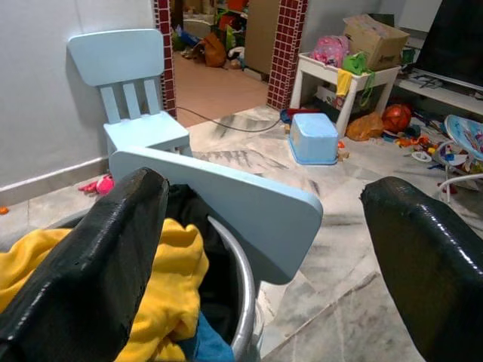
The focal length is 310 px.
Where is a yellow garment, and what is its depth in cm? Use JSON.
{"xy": [344, 77], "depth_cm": 169.9}
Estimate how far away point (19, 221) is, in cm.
118.8
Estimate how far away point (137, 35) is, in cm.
122.3
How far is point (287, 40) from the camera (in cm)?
186.4
